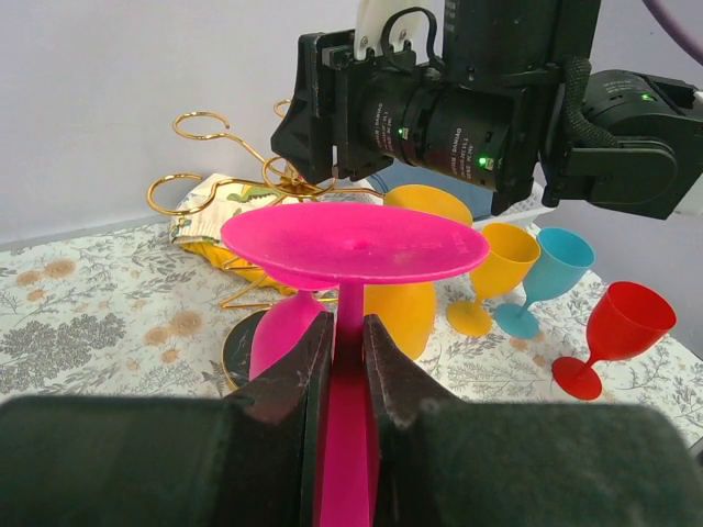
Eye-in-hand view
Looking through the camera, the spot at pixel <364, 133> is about 11.2 inches away.
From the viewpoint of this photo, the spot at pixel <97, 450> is 1.2 inches away.
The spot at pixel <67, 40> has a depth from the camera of 20.9 inches.
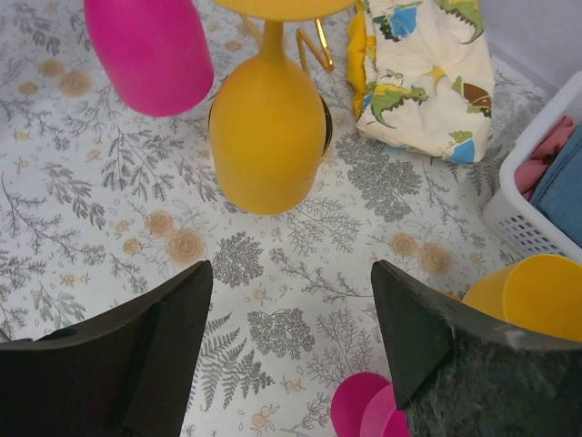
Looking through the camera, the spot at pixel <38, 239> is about 14.9 inches away.
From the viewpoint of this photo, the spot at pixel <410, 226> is 16.9 inches away.
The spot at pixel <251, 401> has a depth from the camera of 13.8 inches.
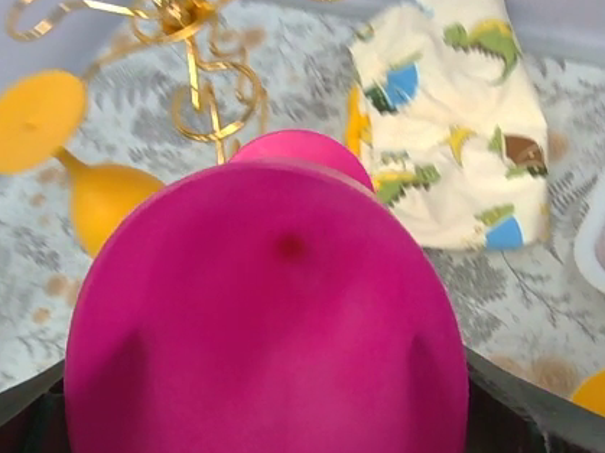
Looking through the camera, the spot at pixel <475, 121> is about 22.4 inches away.
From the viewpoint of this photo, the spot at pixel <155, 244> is 4.2 inches away.
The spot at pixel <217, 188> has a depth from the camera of 4.2 inches.
